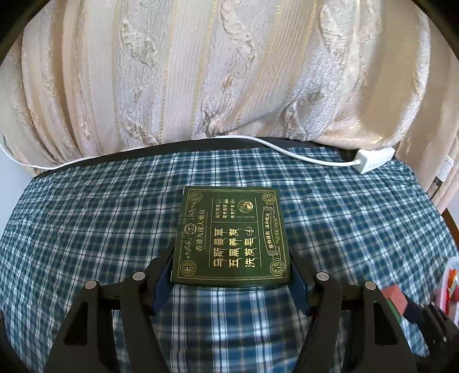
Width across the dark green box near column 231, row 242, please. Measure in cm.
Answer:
6.4
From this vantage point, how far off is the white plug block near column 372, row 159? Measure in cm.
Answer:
27.2
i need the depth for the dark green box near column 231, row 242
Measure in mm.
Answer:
96
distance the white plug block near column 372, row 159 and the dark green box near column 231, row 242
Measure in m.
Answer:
0.354
